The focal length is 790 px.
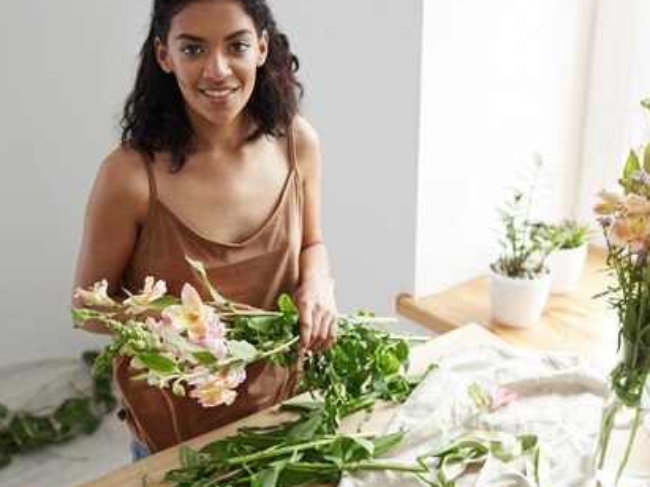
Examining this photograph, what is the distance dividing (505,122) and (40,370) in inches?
56.7

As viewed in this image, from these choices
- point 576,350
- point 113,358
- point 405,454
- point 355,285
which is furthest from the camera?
point 355,285

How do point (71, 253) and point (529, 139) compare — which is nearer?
point (529, 139)

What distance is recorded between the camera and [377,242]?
1.70m

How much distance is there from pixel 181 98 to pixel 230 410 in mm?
424

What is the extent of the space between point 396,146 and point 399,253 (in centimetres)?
23

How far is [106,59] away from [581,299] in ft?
4.08

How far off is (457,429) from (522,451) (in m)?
0.08

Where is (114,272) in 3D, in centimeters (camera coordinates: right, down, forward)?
(-27, 4, 103)

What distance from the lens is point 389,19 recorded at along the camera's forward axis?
1480mm

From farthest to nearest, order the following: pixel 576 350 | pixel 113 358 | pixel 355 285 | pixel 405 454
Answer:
pixel 355 285
pixel 576 350
pixel 405 454
pixel 113 358

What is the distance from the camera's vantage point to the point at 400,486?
0.88 metres

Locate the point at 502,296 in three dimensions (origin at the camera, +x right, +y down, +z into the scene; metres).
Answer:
(0.33, 0.10, 1.47)

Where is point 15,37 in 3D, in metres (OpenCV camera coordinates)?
(-0.72, -0.48, 1.83)

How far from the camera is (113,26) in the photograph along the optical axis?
1.91 metres

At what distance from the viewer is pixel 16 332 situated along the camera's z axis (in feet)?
6.96

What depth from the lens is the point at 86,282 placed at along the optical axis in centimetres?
102

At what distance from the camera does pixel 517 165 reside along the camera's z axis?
1663 millimetres

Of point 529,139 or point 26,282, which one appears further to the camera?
point 26,282

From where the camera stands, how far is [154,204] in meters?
1.01

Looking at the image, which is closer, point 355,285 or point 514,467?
point 514,467

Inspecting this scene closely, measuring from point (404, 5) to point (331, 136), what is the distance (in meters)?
0.41

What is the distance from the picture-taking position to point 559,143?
5.60 ft
